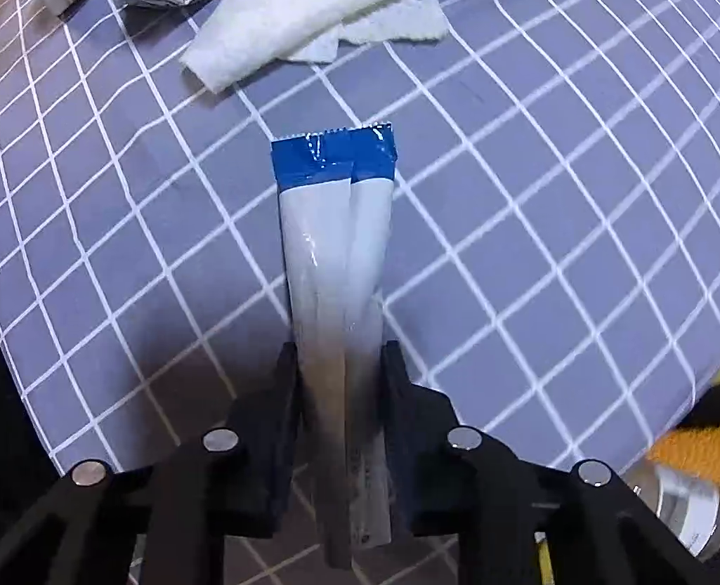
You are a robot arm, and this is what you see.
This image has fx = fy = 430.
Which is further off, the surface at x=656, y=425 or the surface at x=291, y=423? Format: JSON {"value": "surface at x=656, y=425"}
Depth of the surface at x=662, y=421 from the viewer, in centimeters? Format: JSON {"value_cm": 12.8}
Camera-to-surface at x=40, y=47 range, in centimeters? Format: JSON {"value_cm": 14.5}
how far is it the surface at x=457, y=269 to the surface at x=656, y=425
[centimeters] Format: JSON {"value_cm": 9.8}
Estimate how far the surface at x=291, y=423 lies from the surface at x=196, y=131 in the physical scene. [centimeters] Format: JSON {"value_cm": 10.6}
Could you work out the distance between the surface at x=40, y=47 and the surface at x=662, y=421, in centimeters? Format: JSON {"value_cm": 32.0}
